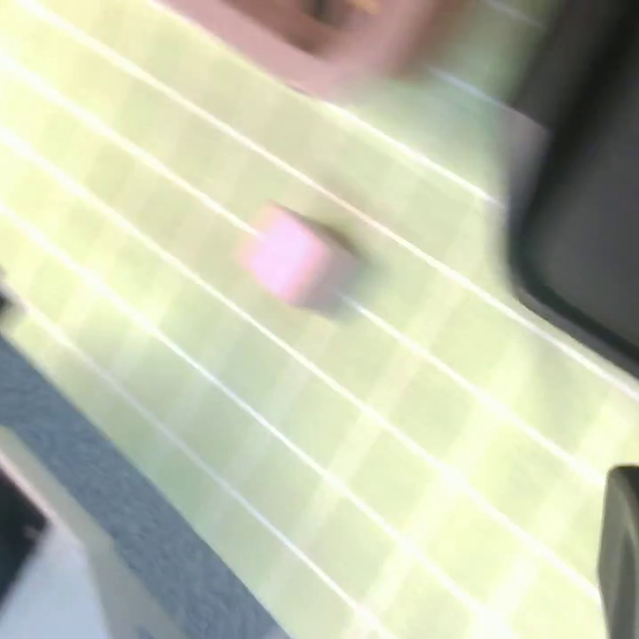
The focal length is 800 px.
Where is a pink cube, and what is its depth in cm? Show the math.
Position in the image: (296, 258)
Edges: (255, 239), (343, 283)
Apparent size = sqrt((343 - 255)**2 + (283 - 239)**2) = 98 px
Real size ~ 4.9 cm
Distance from the camera = focal length * real size / apparent size = 800 * 4.9 / 98 = 40.0 cm
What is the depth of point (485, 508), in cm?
37.4
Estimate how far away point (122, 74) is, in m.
0.512
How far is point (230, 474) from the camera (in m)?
0.439
